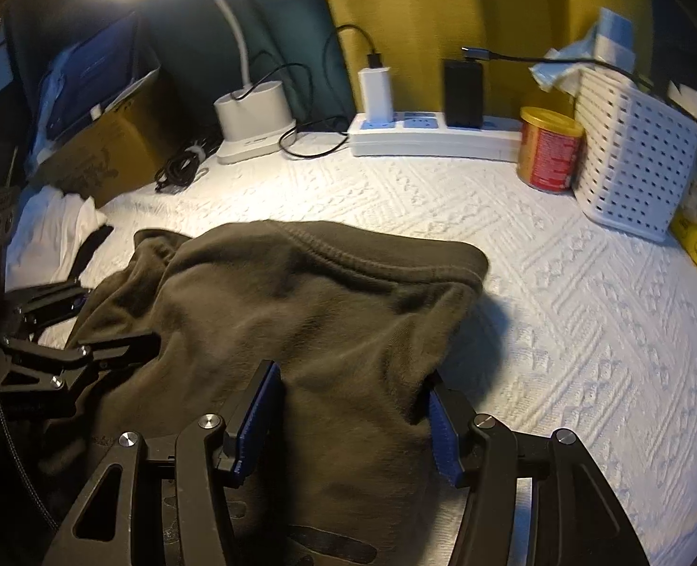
Please estimate how far the surface at (189, 415) lies from the surface at (260, 201).
=> 18.1 centimeters
Is it the case that the surface at (528, 113) is closer to the camera than the surface at (272, 125)?
=> yes
The surface at (254, 400) vs the surface at (168, 287): is the first one nearer the camera?
=> yes
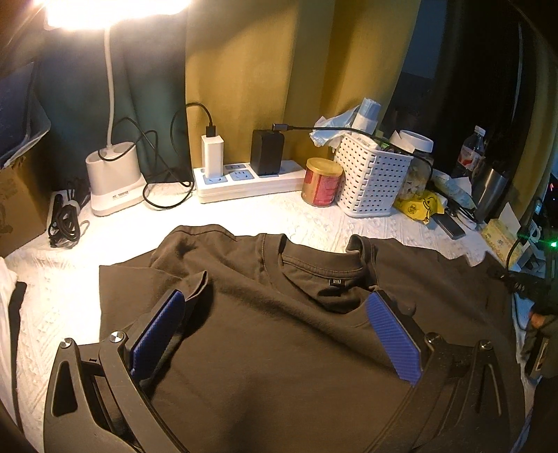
Please estimate how far the surface at (247, 239) lies from the surface at (224, 233).
=> 2.7 centimeters
Is it the case that the surface at (444, 185) is closer to the camera than the surface at (266, 307)?
=> no
The surface at (324, 342) vs the surface at (372, 283): is the first one nearer the camera?
=> yes
